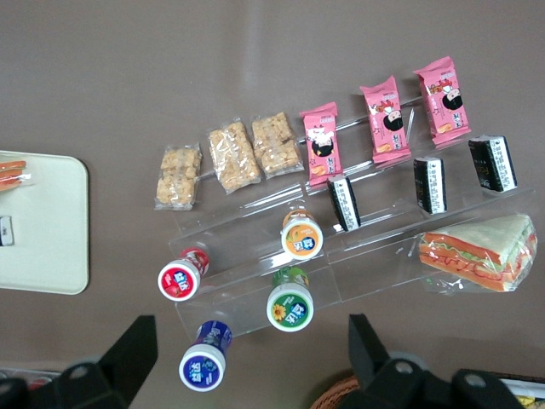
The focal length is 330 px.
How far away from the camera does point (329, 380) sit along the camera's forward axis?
64.9cm

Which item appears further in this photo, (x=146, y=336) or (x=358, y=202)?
(x=358, y=202)

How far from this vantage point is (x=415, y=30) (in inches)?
21.36

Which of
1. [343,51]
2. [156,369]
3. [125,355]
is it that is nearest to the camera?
[125,355]

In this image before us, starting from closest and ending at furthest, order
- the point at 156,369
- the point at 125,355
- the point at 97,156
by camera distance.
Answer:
1. the point at 125,355
2. the point at 97,156
3. the point at 156,369

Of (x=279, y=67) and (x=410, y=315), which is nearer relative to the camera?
(x=279, y=67)

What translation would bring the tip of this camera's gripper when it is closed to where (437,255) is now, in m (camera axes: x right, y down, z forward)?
(0.217, 0.011, 0.265)

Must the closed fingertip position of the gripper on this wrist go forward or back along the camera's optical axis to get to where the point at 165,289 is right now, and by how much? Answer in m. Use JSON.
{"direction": "forward", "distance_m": 0.295}

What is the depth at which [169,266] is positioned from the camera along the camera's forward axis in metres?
0.445

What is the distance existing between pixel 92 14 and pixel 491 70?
2.256 feet

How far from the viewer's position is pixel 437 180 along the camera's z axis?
1.433 feet

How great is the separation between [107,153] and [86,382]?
0.583 meters

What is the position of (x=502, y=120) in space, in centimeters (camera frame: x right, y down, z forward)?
(38.9, -14.5, 55.7)

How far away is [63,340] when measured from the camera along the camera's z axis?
657 mm

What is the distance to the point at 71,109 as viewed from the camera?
1.927 feet

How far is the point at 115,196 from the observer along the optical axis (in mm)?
608

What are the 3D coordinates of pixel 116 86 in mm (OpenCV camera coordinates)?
(-284, -210, 578)

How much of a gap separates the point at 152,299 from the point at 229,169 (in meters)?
0.304

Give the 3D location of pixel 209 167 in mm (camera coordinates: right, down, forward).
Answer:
(-119, -68, 591)

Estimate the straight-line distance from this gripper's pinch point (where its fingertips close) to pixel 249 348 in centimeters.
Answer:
54.4

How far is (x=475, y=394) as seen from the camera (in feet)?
0.276

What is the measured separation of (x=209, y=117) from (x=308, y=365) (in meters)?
0.512

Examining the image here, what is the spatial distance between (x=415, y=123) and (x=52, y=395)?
23.17 inches

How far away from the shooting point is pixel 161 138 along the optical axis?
0.588 m

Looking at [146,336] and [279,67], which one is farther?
[279,67]

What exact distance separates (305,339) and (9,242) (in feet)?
1.955

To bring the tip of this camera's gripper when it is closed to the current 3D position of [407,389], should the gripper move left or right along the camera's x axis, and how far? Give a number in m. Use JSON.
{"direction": "right", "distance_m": 0.045}
